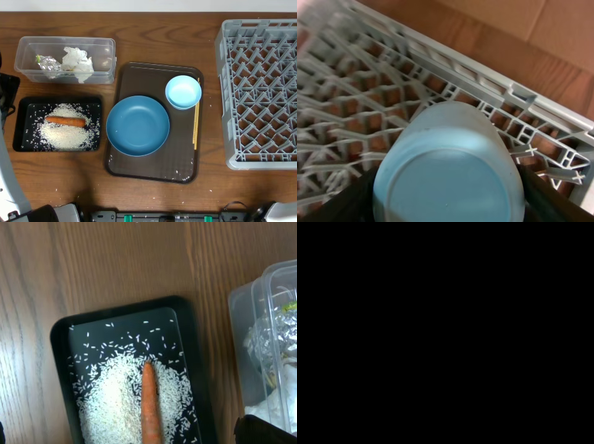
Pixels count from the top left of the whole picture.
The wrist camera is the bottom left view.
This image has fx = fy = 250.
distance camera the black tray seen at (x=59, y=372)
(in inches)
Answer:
Maybe 12.9 in.
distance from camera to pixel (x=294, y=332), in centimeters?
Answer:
I'd estimate 37.1 cm.
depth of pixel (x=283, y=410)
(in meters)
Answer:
Its depth is about 0.307 m.
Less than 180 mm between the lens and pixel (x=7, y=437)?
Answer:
No.
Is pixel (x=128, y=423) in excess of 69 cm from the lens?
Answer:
No.
